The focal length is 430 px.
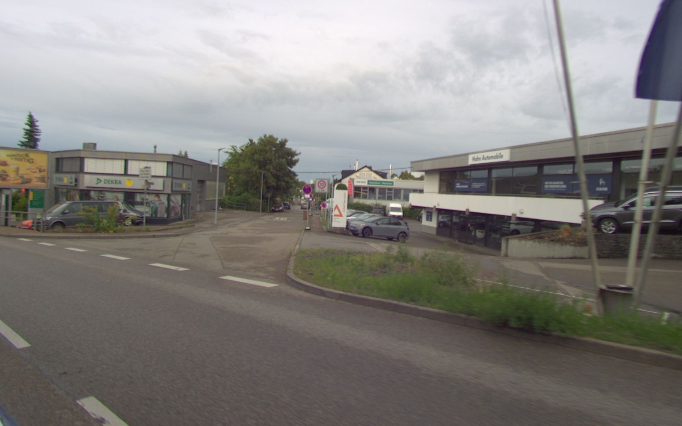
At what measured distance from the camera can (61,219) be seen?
25616 mm

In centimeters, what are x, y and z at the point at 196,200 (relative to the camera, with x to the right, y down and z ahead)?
(-1608, -137, 4800)

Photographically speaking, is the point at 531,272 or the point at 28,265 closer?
the point at 28,265

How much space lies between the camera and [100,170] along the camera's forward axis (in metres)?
38.8

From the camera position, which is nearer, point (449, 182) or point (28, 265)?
point (28, 265)

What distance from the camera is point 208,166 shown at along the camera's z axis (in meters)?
52.4

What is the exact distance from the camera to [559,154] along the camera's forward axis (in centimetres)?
2454

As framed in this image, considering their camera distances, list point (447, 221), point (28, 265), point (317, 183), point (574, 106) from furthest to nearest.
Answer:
point (447, 221)
point (317, 183)
point (28, 265)
point (574, 106)

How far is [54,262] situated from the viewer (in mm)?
10525

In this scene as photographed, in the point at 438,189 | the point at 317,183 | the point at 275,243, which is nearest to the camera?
the point at 275,243

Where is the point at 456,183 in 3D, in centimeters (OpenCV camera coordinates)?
(1061, -265, 3982)

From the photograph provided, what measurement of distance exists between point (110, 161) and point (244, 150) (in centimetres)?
3368

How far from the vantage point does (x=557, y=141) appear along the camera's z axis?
24.6 meters

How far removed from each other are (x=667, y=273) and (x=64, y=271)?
16140mm

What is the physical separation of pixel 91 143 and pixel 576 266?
46081mm

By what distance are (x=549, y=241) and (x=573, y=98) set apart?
15272mm

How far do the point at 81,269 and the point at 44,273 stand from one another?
68 cm

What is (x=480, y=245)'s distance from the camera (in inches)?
1395

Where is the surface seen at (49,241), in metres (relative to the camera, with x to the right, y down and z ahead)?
(-11.11, 1.06, 16.46)

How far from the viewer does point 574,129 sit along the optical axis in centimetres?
658

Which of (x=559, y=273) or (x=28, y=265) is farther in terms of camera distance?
(x=559, y=273)

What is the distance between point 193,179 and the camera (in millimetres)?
46389

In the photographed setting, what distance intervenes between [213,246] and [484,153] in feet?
74.7
